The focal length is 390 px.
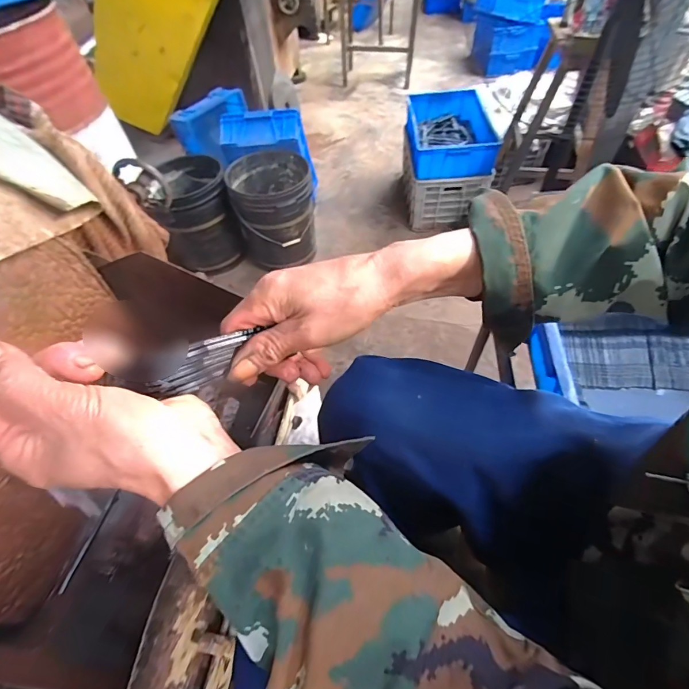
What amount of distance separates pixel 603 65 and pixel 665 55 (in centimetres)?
72.8

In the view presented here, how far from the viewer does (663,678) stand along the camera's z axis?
0.247m

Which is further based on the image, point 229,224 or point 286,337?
point 229,224

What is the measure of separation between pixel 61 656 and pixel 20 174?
0.548 m

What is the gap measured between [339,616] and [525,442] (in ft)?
0.670

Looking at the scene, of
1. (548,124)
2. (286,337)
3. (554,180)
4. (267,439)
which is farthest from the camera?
(548,124)

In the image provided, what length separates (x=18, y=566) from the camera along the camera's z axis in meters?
0.451

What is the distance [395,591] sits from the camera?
21.3 cm

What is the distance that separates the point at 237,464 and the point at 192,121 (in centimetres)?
211.5

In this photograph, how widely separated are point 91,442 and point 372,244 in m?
1.957

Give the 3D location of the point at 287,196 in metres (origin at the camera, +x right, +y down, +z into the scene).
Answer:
(-0.237, -0.612, 1.599)

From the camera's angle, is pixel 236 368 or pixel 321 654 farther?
pixel 236 368

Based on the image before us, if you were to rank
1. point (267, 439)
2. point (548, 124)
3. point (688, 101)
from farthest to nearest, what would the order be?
point (548, 124) → point (688, 101) → point (267, 439)

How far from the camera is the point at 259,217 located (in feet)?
5.439

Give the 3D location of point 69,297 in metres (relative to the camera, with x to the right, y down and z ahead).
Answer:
(-0.362, -0.062, 0.509)

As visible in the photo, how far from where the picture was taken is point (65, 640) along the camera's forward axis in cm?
45.2

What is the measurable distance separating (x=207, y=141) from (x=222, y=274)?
28.50 inches

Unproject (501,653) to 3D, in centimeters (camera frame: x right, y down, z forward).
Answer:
(9.2, 18.1, 22.5)

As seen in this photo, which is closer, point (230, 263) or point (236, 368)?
point (236, 368)

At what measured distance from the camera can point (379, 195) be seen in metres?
2.423

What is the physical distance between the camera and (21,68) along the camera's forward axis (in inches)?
52.11

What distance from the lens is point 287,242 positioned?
180.0 cm

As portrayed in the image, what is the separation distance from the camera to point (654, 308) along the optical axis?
28.9 centimetres
